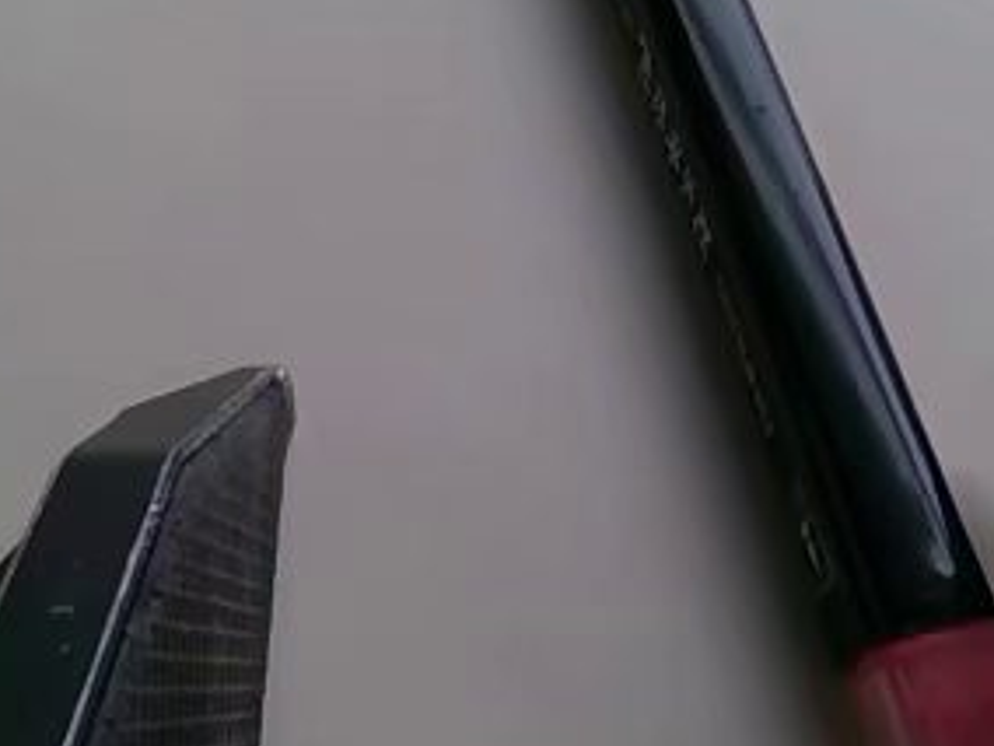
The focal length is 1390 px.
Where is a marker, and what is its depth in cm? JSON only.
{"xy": [904, 607], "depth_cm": 9.6}
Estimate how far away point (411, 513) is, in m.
0.105
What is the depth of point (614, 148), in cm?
12.4
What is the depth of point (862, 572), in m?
0.098
